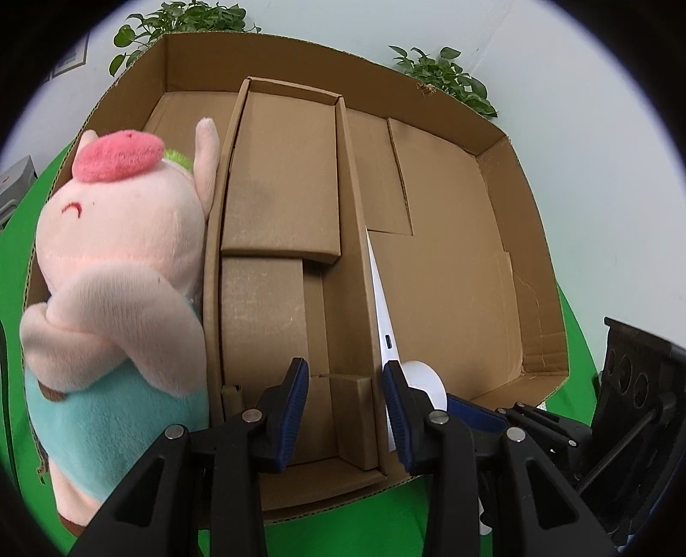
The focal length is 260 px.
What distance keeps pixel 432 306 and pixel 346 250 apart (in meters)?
0.116

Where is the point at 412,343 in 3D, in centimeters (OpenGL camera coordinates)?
(5.6, -3.9, -21.0)

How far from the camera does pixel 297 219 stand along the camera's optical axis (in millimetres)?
144

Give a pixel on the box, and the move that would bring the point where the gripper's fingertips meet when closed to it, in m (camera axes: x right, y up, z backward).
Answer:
(515, 193), offset (0.232, 0.176, -0.153)

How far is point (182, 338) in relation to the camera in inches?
2.89

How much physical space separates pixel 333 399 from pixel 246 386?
0.157 feet

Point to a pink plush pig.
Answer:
[116,257]

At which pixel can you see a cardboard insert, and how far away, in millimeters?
[279,193], 141 millimeters

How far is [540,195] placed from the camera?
1.932ft

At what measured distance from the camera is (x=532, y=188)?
0.611 metres

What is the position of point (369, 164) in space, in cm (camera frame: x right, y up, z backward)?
(2.5, 13.2, -23.8)

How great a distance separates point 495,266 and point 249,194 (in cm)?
28.7

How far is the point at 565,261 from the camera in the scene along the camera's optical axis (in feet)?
1.756

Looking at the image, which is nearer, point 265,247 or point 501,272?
point 265,247

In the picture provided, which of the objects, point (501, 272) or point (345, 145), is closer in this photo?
point (345, 145)

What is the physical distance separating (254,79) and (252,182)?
89mm

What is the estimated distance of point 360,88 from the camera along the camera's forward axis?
0.719 ft

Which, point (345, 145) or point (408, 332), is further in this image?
point (408, 332)

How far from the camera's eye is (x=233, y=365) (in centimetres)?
12.3

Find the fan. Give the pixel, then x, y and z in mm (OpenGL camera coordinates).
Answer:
(422, 381), at (49, -53, -153)

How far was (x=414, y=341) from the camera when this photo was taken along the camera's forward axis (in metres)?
0.212

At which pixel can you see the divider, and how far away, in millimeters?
(352, 257), 145 millimeters
